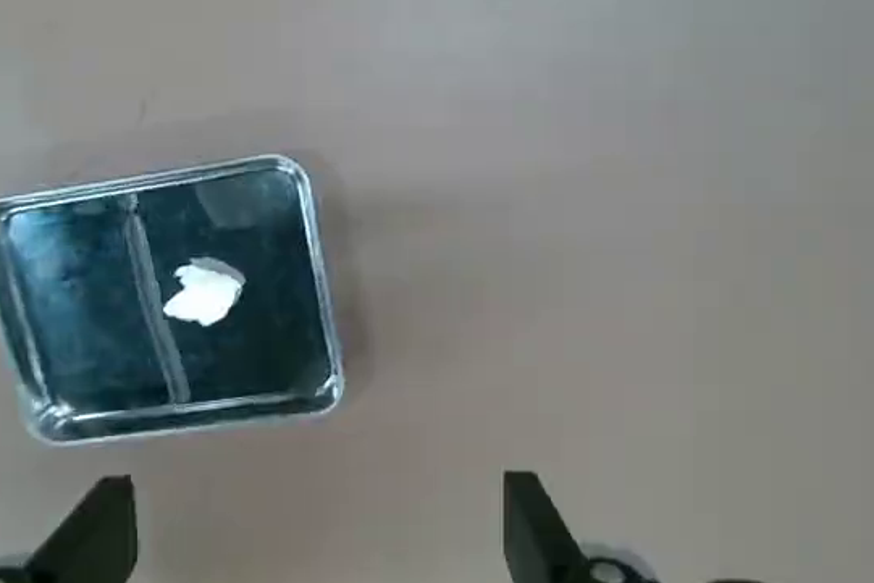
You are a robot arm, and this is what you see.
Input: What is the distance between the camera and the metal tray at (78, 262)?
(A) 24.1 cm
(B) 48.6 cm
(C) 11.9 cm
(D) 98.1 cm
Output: (B)
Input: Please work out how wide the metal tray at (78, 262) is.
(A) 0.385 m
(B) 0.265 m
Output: (B)
